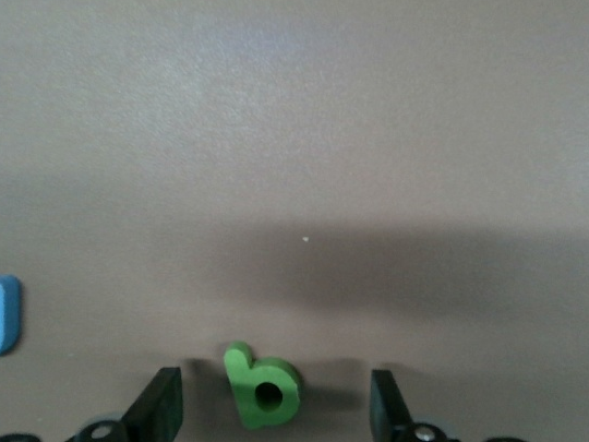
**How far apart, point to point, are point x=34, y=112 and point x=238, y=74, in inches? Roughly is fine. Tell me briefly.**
The segment joining point x=34, y=112 and point x=238, y=74 has a length of 3 inches.

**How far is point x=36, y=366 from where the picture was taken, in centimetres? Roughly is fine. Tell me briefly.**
The estimated depth of point x=36, y=366 from the camera is 17 centimetres.

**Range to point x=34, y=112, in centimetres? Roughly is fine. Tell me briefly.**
Point x=34, y=112 lies at roughly 16 centimetres from the camera.

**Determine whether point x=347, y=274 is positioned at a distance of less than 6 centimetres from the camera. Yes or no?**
no

